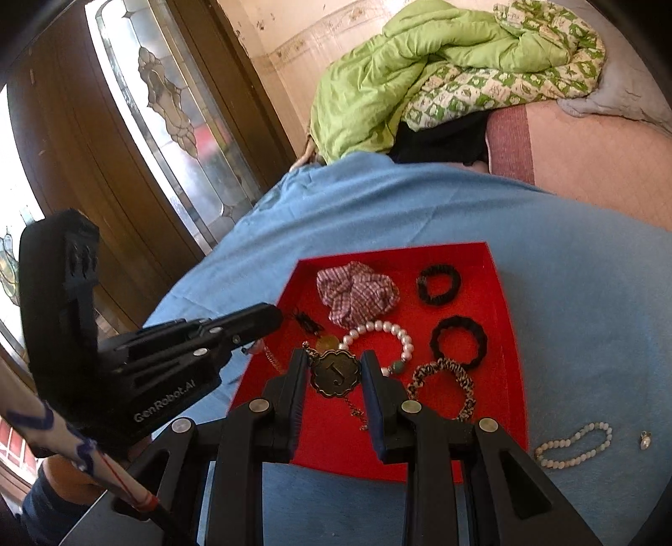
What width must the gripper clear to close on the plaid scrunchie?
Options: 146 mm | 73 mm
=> 73 mm
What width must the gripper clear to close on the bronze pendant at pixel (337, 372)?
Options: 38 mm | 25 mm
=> 25 mm
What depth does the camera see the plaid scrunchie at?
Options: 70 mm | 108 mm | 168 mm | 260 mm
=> 260 mm
